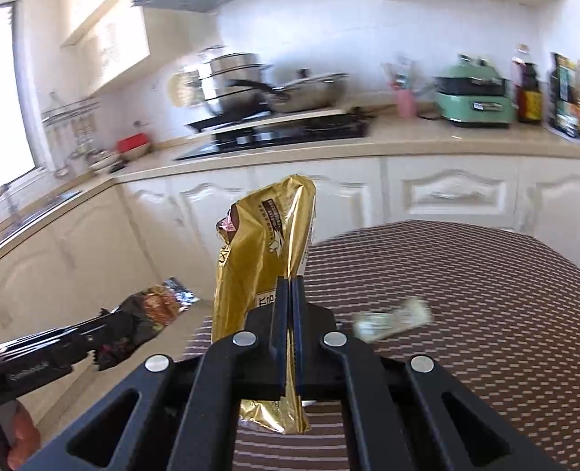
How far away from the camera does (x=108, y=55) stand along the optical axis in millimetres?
1119

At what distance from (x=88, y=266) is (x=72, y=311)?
0.23m

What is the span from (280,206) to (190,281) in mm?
1347

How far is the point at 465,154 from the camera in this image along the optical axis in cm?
59.3

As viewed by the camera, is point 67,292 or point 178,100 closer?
point 67,292

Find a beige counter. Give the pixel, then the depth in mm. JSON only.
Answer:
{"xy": [423, 134], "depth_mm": 675}

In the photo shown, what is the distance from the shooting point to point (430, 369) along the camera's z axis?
0.07 m

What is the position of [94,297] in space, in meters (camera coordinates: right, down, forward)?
(-0.937, 0.316, 1.082)

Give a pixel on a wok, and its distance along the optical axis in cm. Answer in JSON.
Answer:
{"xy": [310, 96], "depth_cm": 85.5}

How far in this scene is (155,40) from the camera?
3.448 feet

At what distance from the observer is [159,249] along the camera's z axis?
1.32 meters

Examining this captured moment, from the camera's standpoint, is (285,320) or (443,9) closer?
(285,320)

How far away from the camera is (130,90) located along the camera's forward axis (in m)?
1.56

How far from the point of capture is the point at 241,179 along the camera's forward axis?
901mm

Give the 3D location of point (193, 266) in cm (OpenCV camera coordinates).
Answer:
(-45.9, 15.2, 127.4)

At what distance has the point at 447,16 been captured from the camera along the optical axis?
755 millimetres

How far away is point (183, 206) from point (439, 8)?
1387 millimetres

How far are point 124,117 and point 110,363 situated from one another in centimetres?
211.0

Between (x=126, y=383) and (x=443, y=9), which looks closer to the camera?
(x=126, y=383)
